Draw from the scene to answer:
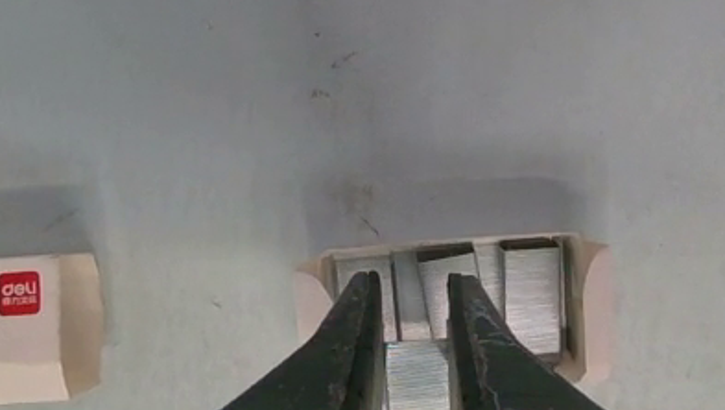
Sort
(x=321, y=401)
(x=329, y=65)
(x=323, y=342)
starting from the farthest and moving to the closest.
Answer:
(x=329, y=65)
(x=323, y=342)
(x=321, y=401)

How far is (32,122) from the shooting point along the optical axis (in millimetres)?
173

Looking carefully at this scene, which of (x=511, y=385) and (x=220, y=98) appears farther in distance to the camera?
(x=220, y=98)

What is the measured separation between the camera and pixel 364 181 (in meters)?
0.173

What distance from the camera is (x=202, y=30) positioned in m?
0.167

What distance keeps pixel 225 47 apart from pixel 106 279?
0.058 metres

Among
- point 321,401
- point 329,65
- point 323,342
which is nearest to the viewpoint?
point 321,401

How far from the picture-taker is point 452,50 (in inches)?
6.54

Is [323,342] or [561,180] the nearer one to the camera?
[323,342]

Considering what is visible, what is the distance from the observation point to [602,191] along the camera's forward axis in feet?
0.561

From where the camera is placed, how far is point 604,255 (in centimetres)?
15.8

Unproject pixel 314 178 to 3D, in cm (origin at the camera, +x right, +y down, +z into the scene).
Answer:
(-1.0, -0.6, 17.3)

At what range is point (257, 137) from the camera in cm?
17.1

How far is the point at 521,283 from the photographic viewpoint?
172mm

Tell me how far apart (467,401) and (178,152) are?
0.104 meters

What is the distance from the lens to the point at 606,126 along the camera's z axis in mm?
168

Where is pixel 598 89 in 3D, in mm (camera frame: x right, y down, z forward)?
(51, -25, 167)

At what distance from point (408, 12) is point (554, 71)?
3.3cm

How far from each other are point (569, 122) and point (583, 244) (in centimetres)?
2.7

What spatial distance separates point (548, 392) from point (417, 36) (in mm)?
96

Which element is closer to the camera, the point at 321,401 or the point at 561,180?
the point at 321,401

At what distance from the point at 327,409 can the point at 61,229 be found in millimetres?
111

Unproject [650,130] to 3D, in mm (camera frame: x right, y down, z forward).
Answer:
(63, -16, 168)
